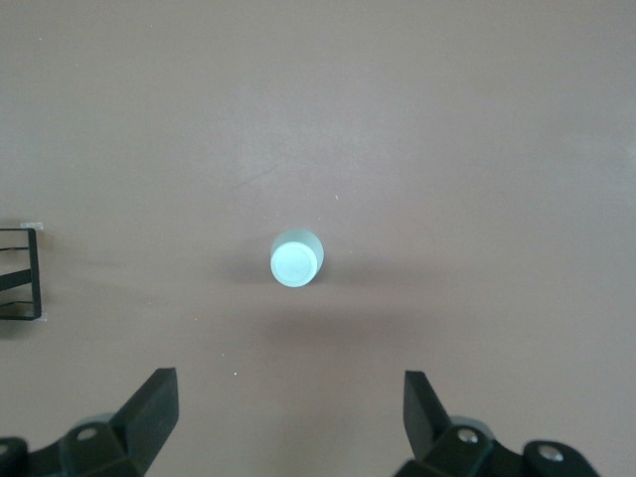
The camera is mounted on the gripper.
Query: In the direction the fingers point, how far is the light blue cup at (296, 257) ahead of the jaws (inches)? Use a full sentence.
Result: The along-axis distance from the fingertips to the light blue cup at (296, 257) works out to 11.9 inches.
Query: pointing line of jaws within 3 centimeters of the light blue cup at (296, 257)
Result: Yes
